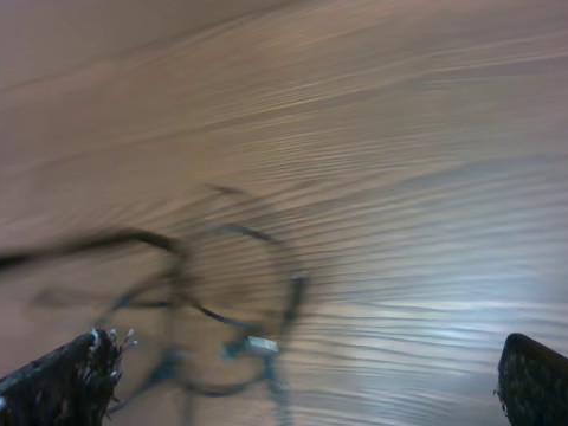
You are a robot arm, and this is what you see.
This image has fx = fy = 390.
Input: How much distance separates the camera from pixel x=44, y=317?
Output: Depth: 19.0 inches.
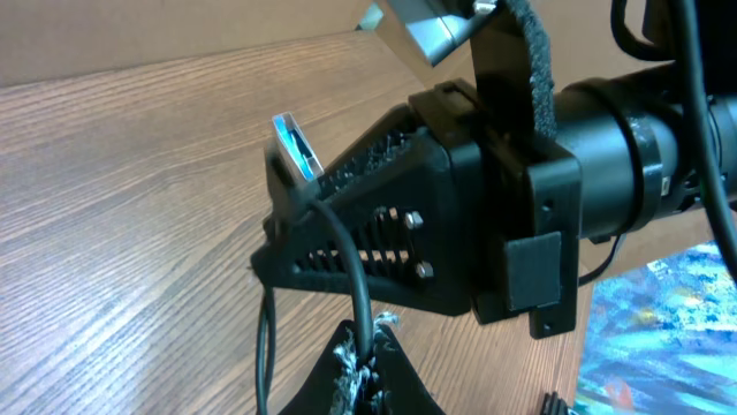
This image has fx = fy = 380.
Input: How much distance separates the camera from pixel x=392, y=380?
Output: Depth: 2.5 inches.
